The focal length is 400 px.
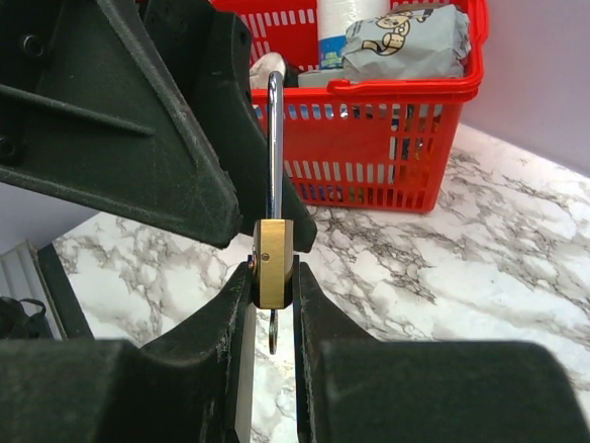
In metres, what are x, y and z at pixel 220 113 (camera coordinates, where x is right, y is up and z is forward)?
(-0.034, 0.050, 0.182)

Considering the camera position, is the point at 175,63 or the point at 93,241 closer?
the point at 175,63

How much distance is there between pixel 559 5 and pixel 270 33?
0.448m

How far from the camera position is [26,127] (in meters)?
0.117

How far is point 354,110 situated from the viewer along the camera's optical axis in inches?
18.84

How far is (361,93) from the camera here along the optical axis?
1.421 ft

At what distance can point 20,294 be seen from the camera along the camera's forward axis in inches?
25.42

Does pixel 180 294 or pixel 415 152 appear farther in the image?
pixel 180 294

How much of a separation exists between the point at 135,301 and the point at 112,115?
0.542 metres

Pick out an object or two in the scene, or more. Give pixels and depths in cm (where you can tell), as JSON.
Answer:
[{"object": "key", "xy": [273, 330]}, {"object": "brass padlock", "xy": [271, 262], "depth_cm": 12.0}]

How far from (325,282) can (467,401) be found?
0.533 m

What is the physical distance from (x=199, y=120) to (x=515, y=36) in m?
0.583

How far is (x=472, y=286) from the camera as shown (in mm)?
513

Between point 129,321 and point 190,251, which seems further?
point 190,251

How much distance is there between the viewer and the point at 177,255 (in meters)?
0.643

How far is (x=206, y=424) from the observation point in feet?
0.216

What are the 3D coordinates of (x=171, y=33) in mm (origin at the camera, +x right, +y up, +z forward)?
(-53, 80, 169)

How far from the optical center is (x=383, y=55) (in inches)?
16.66
